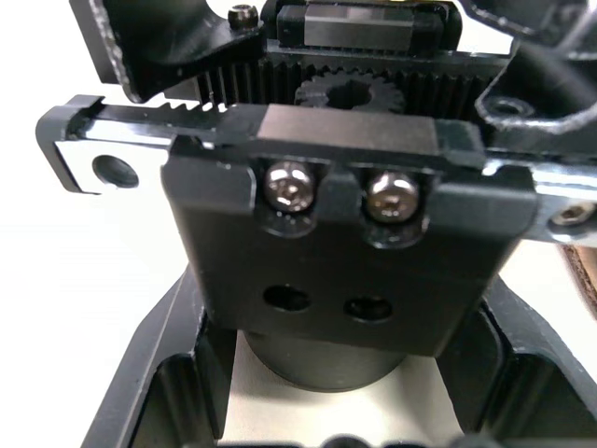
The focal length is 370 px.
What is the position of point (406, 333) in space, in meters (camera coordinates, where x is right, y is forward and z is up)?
(0.016, 0.053, -0.016)

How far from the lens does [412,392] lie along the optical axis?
0.281 ft

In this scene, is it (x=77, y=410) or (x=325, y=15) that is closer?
(x=325, y=15)

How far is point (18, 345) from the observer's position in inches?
3.59

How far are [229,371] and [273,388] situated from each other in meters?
0.02

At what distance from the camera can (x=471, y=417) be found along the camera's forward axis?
66mm

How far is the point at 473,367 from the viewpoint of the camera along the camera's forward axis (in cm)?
6.6

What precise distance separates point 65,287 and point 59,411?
34 mm

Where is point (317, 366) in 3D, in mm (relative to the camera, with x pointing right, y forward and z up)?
(4, 74, -29)

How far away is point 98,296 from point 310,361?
6.3cm

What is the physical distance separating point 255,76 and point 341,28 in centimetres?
1.6

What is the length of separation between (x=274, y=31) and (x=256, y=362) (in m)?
0.07

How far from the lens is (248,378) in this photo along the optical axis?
8.5 centimetres

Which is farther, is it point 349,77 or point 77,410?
point 77,410

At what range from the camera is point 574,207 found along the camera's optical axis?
0.160 feet

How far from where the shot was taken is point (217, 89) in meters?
0.06

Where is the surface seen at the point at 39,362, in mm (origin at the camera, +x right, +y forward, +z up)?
(-62, 88, -34)

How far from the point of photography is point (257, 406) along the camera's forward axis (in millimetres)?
83

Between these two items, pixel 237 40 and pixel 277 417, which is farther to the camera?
pixel 277 417

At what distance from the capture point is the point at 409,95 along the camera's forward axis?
0.06m
